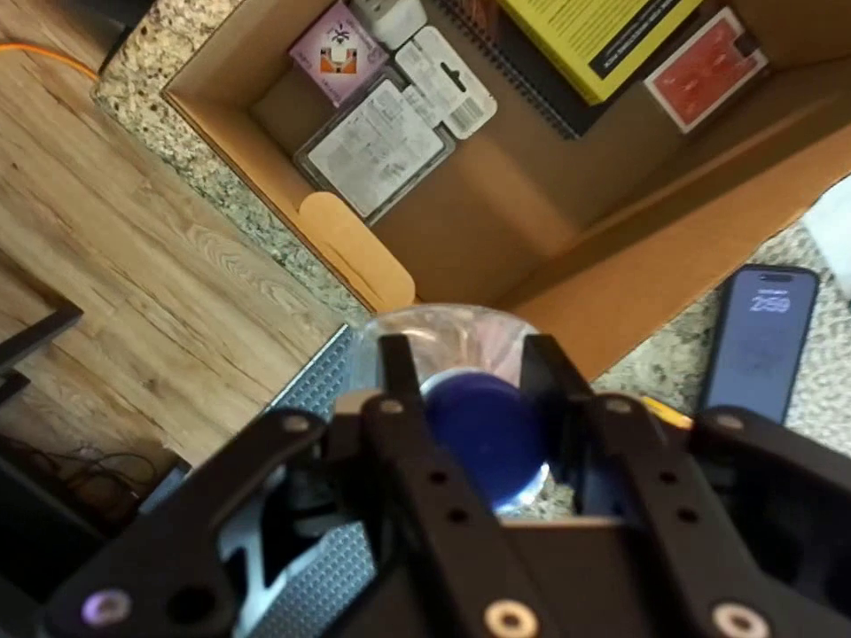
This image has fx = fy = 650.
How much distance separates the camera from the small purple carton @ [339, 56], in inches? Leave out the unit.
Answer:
21.6
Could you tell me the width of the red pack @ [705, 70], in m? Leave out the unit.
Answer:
0.066
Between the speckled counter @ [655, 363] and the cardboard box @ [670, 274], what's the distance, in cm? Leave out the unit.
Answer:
14.4
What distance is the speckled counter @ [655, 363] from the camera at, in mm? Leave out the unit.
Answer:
567
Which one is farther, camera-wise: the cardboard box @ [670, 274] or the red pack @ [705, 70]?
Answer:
red pack
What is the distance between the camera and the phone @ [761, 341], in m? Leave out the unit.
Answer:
0.539
